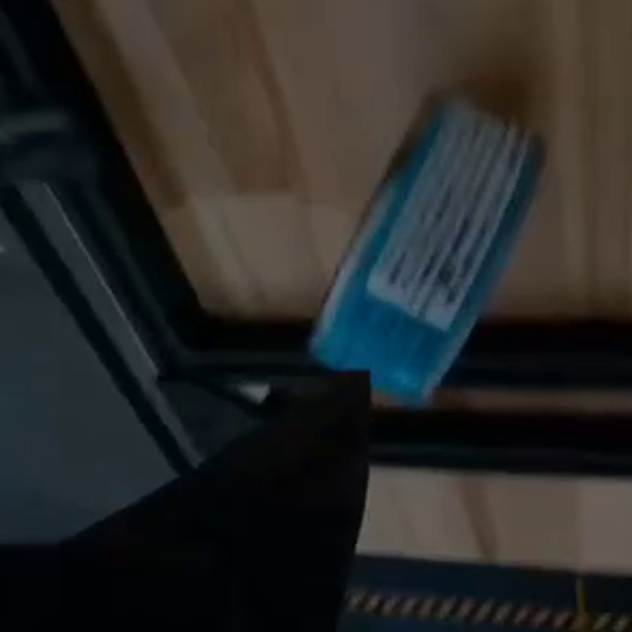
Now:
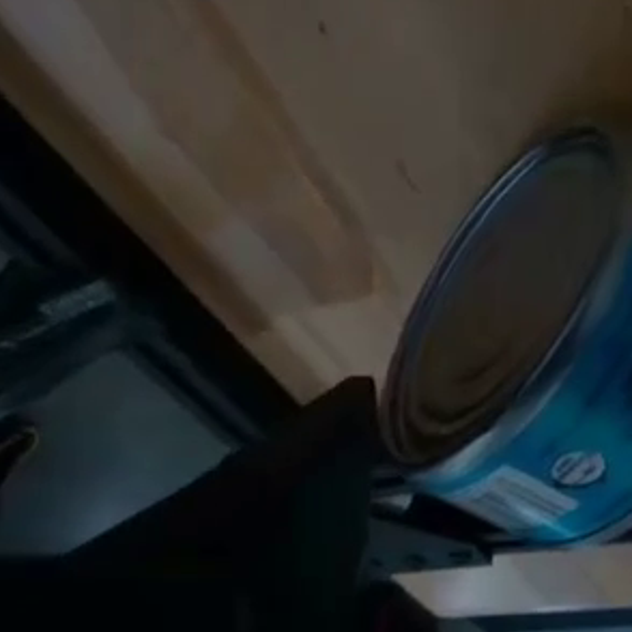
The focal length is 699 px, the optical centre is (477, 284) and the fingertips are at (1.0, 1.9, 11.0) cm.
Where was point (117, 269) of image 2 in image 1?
[68, 108]
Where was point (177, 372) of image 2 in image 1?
[98, 226]
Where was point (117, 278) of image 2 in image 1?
[69, 108]
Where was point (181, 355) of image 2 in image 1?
[106, 208]
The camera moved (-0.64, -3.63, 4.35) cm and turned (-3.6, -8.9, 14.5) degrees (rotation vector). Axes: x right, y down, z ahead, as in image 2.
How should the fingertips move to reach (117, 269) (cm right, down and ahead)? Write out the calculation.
Match in image 1: (68, 108)
Lens distortion: small
With the camera's turn undone = (68, 108) rotated by (3.6, 8.9, -14.5) degrees = (164, 165)
Disparity in y = 165 − 269 = -104 px
Pixels from centre = 165 − 284 = -119 px
Depth = (focal length × move down − pixels from centre × move ahead) / disparity = (699 × (-3.63) − (-119) × 4.35) / (-104) = (-2537.37 − (-517.65)) / (-104) = -2019.72 / (-104) = 19.4 cm
Right of the camera = (x − centre x) × depth / focal length = (117 − 477) × 19.4 / 699 = -10.0 cm
Down from the camera = (y − centre y) × depth / focal length = (269 − 284) × 19.4 / 699 = -0.4 cm
Offset = (right, down, depth) − fingertips = (-10.0, -0.4, 19.4) − (1.0, 1.9, 11.0) = (-11.0, -2.3, 8.4) cm
Between the fingers? no
